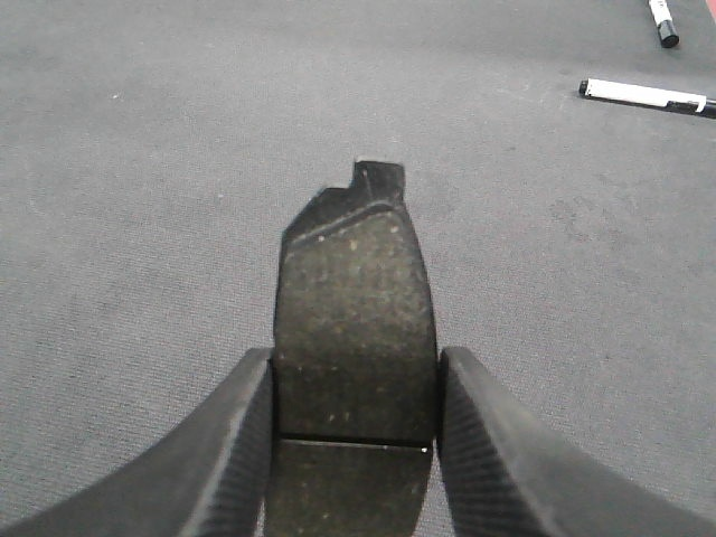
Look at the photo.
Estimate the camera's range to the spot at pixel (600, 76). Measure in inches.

21.7 inches

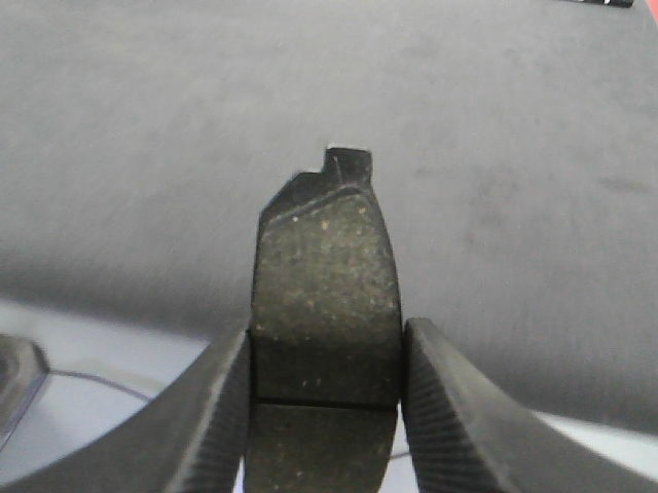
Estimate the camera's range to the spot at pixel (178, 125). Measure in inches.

19.2 inches

